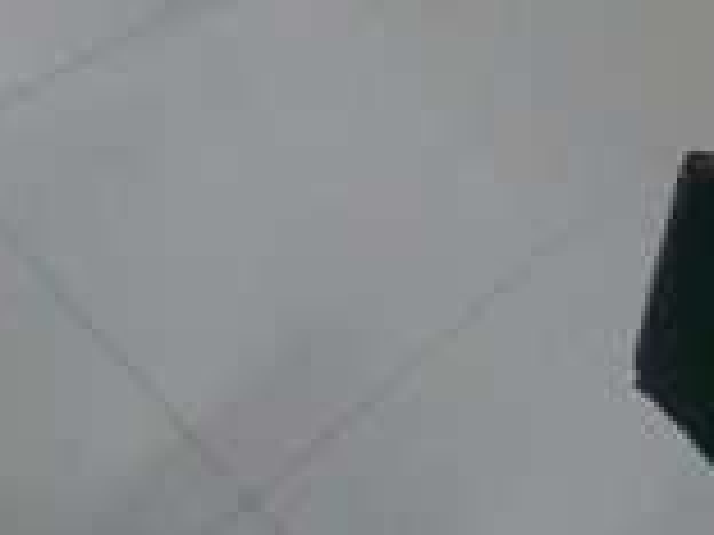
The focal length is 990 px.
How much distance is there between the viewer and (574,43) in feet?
0.765

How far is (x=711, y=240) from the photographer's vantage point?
92mm

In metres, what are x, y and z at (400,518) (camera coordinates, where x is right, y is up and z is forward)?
(0.006, -0.040, 0.160)

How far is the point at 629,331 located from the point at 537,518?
4.3cm

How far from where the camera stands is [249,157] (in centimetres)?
19.5

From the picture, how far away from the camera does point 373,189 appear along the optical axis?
0.197 metres

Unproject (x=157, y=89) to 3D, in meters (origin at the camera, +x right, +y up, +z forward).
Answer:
(-0.041, 0.037, 0.200)

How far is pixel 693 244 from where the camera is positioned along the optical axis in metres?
0.094

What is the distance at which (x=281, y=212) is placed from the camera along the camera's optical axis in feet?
0.620

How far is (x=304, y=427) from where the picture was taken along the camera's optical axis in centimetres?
16.5

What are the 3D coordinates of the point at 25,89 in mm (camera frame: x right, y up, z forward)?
(-67, 36, 192)

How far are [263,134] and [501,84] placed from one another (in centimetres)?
5.4

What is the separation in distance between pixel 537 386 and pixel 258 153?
0.068 metres

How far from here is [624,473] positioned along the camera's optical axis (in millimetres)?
174

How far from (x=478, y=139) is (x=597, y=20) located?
5.0 centimetres

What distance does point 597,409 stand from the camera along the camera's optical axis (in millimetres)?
180

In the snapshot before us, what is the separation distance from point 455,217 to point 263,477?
6.7 cm
